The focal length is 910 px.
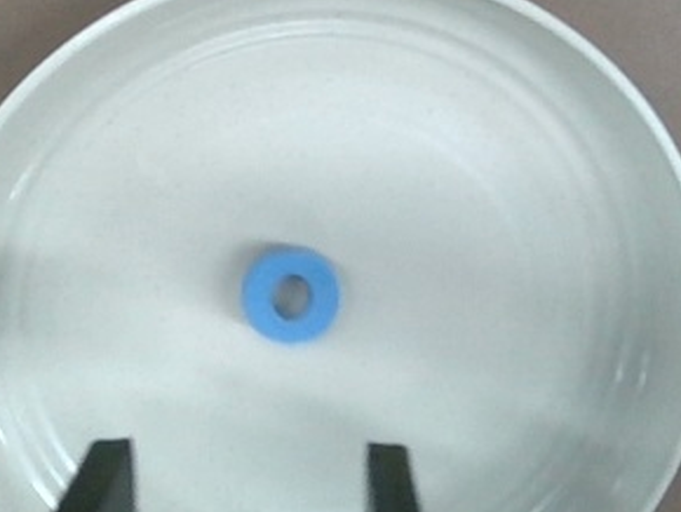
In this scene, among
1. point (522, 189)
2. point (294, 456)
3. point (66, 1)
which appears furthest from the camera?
point (294, 456)

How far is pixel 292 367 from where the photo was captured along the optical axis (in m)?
0.25

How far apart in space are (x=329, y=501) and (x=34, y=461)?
0.271 feet

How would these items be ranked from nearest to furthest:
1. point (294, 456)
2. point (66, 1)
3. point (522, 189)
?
point (66, 1) → point (522, 189) → point (294, 456)

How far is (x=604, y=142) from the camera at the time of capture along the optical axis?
0.23m

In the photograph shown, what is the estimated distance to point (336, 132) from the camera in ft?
0.76

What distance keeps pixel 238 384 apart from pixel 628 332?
0.11 meters

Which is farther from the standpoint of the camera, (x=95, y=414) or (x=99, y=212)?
(x=95, y=414)

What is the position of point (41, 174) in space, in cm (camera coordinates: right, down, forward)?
(-7.3, -2.0, 21.7)

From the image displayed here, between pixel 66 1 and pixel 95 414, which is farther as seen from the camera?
pixel 95 414

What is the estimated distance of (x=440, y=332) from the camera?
9.90 inches

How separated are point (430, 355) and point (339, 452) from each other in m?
0.04

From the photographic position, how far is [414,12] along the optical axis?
0.698ft

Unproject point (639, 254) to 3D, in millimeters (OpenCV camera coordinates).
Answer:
(78, -1, 240)

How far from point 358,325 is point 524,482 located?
68mm

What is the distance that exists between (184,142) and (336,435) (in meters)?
0.09

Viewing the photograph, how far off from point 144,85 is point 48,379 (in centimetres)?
8.4

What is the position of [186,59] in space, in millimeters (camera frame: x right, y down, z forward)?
(-37, -47, 215)

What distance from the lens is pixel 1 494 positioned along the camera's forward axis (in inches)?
9.53

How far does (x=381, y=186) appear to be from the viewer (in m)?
0.24

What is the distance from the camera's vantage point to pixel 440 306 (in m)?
0.25

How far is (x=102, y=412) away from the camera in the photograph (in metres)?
0.25
